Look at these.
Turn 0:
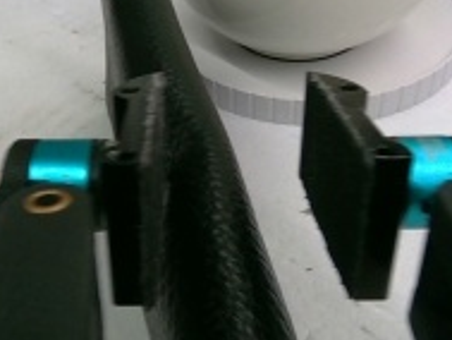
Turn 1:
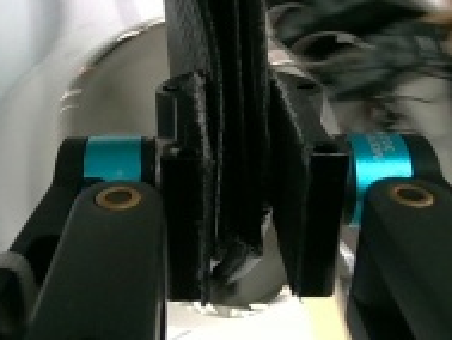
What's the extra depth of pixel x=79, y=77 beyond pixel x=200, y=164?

Measured from the camera, pixel x=79, y=77 sits behind pixel x=200, y=164 by 12 centimetres.

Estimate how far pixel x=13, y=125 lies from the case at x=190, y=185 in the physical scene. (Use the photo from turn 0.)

Measured point to point, the case at x=190, y=185 and pixel x=13, y=125 are 18 centimetres apart.

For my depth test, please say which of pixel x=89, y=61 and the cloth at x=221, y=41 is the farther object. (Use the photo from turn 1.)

Of pixel x=89, y=61 and the cloth at x=221, y=41, the one farther from the camera is pixel x=89, y=61.

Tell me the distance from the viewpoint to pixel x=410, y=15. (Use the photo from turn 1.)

The camera is separated from pixel x=410, y=15 by 163 centimetres.

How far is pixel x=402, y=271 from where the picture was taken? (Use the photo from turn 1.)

Seen from the camera, pixel x=402, y=271 lies at a depth of 7 centimetres.

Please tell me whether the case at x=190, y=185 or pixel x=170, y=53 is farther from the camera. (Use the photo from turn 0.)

Between the case at x=190, y=185 and pixel x=170, y=53, the greater distance from the camera belongs to pixel x=170, y=53.

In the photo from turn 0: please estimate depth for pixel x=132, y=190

The scene depth at pixel x=132, y=190 is 8 centimetres.

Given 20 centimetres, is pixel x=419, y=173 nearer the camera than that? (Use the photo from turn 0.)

yes

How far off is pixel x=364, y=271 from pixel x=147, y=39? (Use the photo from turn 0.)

From pixel x=147, y=39 to pixel x=364, y=271 it is 12 centimetres.

